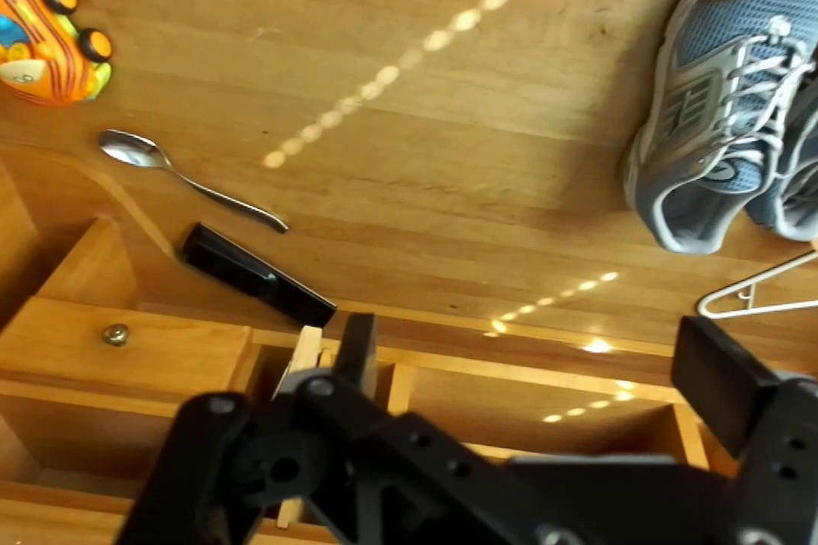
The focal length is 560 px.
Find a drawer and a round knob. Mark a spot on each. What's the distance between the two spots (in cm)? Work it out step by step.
Drawer: pixel (180, 358), depth ≈ 49.2 cm
Round knob: pixel (116, 334), depth ≈ 48.6 cm
Gap across the image ≈ 5.8 cm
Depth gap = 49.2 − 48.6 = 0.6 cm
Straight-line distance = √(gap across the image² + depth gap²) = √(5.8² + 0.6²) = 5.8 cm
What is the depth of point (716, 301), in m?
0.660
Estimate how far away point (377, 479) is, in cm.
9.2
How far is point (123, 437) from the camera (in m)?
0.506
